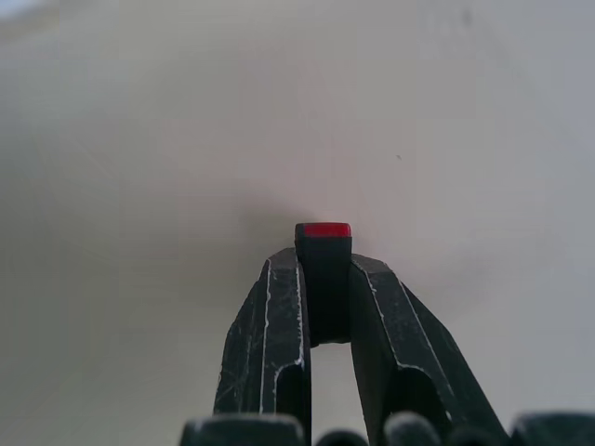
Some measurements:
between the spot at pixel x=370, y=296 and the spot at pixel x=357, y=204 which is further from camera

spot at pixel x=357, y=204

Estimate the distance between the camera and the spot at pixel x=473, y=243. Measure in centimetres. Leave out the unit.

11.4

I'd like the distance from the camera to the spot at pixel x=258, y=292. Measure in centimetres. Leave out the unit.

7.2

Estimate how far from the lens the spot at pixel x=311, y=192 is. Measure in centimetres. Leave out the unit.

11.3

From the camera's point of view, is the spot at pixel x=449, y=252 or the spot at pixel x=378, y=268 farther away?

spot at pixel x=449, y=252

Give the 3D distance separating the spot at pixel x=449, y=252 and the spot at pixel x=370, y=296. Measure in centimetres. Leave out the unit.

5.2

